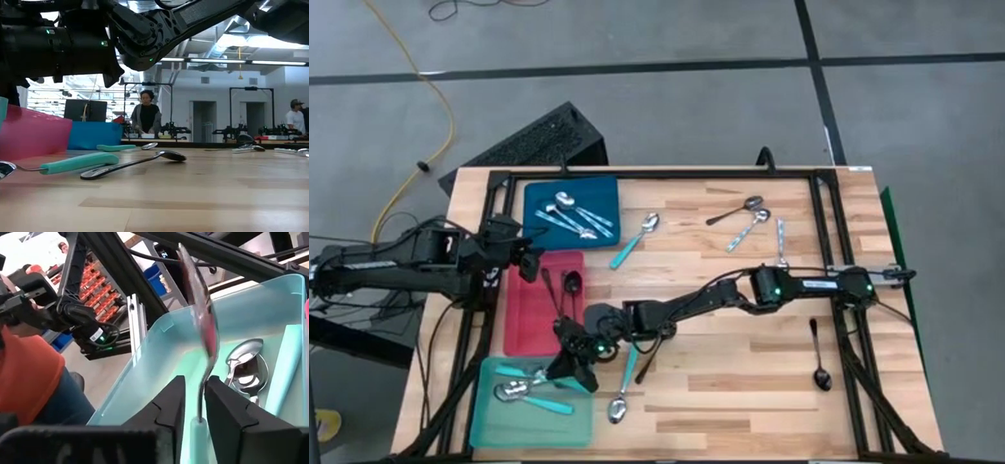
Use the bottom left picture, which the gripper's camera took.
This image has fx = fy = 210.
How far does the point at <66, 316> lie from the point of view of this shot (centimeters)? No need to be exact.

Approximately 46 centimeters.

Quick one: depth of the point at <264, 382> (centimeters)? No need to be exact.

That's 20 centimeters.

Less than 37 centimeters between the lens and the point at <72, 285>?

no

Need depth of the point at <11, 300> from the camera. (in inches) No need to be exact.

Estimated at 14 inches.

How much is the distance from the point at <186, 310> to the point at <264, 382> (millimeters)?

Straight line: 136 millimeters.

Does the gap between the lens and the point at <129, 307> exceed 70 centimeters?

no

